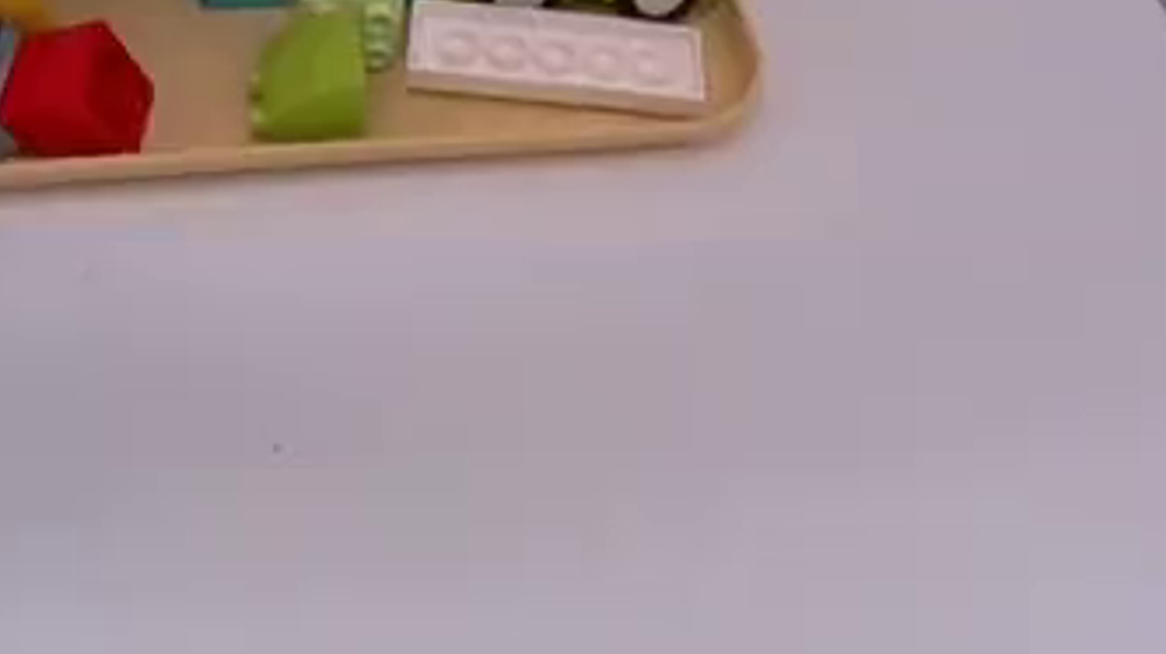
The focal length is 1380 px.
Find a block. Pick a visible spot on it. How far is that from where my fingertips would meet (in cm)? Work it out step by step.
Where the fingertips would meet: pixel (539, 652), depth ≈ 9.5 cm
Block: pixel (467, 47), depth ≈ 44.3 cm
Forward = object depth - fingertip depth = 44.3 - 9.5 = 34.8 cm
Right of the fingertips ≈ -2.1 cm
Down from the fingertips ≈ -6.8 cm
Distance = √(forward² + right² + down²) = √(34.8² + (-2.1)² + (-6.8)²) = 35.5 cm
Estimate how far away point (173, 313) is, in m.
0.382
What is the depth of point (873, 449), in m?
0.384
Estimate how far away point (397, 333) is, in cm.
38.8
